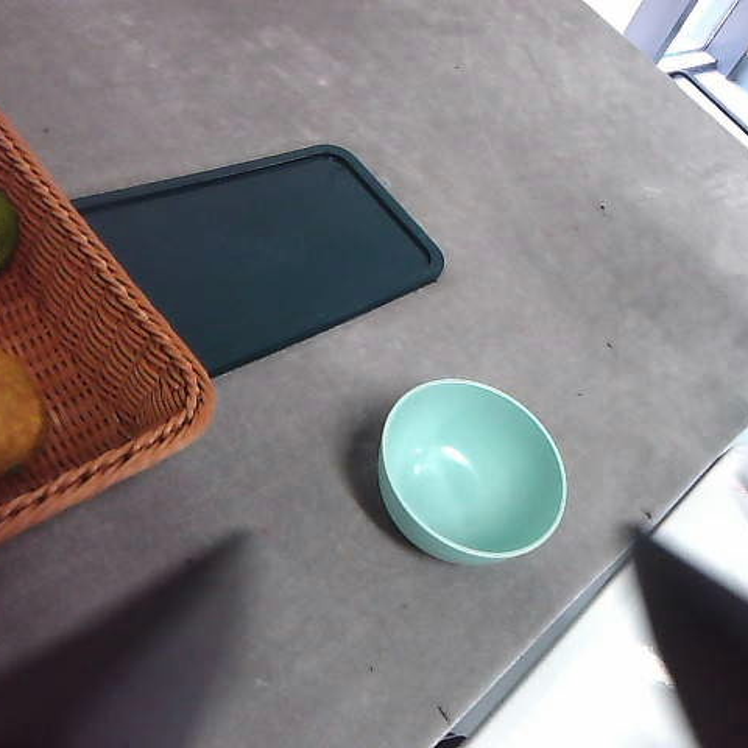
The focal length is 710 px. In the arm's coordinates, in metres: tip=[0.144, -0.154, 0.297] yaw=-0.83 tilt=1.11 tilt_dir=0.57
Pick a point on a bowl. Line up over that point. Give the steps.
Bowl: at (476, 474)
Going straight down, the gripper lands: below the image
Offset right in the image ≈ 0.115 m
Offset up in the image ≈ 0.204 m
Image right, in the arm's axes = (cos(yaw), sin(yaw)) = (cos(-0.83), sin(-0.83)) = (0.675, -0.738)
Image up, in the arm's axes = (-sin(yaw), cos(yaw)) = (0.738, 0.675)
Move = offset right × image right + offset up × image up = 0.115 × (0.675, -0.738) + 0.204 × (0.738, 0.675) = (0.228, 0.053) m
Goal = tip + move = (0.144, -0.154) + (0.228, 0.053) = (0.372, -0.101) m
Distance to move = √(0.228² + 0.053²) = 0.234 m
Lined up already (within 0.02 m)? 0.234 ≥ 0.02, so no
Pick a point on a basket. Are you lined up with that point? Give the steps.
Basket: at (105, 351)
Going straight down, the gripper lands: below the image
Offset right in the image ≈ -0.122 m
Offset up in the image ≈ 0.216 m
Image right, in the arm's axes = (cos(yaw), sin(yaw)) = (cos(-0.83), sin(-0.83)) = (0.675, -0.738)
Image up, in the arm's axes = (-sin(yaw), cos(yaw)) = (0.738, 0.675)
Move = offset right × image right + offset up × image up = -0.122 × (0.675, -0.738) + 0.216 × (0.738, 0.675) = (0.077, 0.236) m
Goal = tip + move = (0.144, -0.154) + (0.077, 0.236) = (0.221, 0.082) m
Distance to move = √(0.077² + 0.236²) = 0.248 m
Lined up (within 0.02 m)? 0.248 ≥ 0.02, so no
